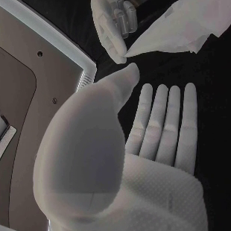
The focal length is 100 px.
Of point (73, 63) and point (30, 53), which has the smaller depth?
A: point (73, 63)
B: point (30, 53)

B: point (30, 53)

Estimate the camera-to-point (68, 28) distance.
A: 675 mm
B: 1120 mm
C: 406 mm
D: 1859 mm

B: 1120 mm

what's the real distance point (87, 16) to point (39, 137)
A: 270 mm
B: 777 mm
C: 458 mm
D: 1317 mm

D: 1317 mm

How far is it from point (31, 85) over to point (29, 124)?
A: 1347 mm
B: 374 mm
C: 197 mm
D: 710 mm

B: 374 mm

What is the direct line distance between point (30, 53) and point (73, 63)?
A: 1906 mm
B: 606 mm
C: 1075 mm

B: 606 mm

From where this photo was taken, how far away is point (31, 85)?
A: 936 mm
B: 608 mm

A: 936 mm

